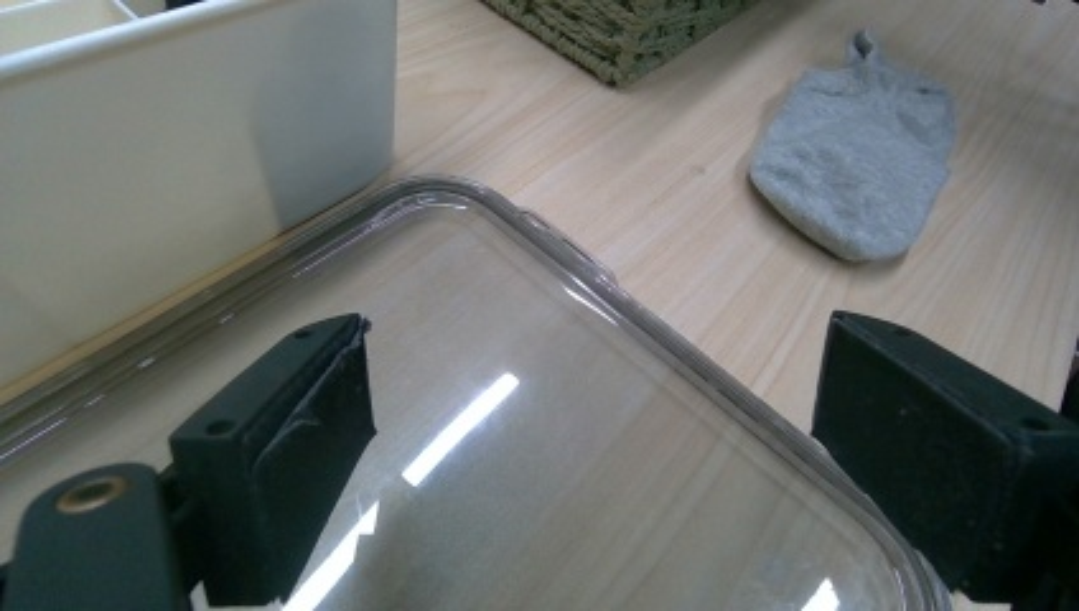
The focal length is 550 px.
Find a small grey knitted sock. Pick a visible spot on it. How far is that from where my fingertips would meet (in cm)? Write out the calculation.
Where the fingertips would meet: at (590, 337), depth ≈ 11.2 cm
Small grey knitted sock: at (848, 171), depth ≈ 22.7 cm
Forward = object depth - fingertip depth = 22.7 - 11.2 = 11.5 cm
Right of the fingertips ≈ 11.8 cm
Down from the fingertips ≈ -6.2 cm
Total distance = sqrt(forward^2 + right^2 + down^2) = sqrt(11.5^2 + 11.8^2 + (-6.2)^2) = 17.6 cm
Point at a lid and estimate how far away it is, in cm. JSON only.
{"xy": [581, 477], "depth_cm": 14.5}
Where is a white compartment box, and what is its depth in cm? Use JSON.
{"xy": [197, 118], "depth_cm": 11.8}
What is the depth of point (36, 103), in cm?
9.4
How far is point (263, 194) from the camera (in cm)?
15.0
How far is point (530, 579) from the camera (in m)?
0.130
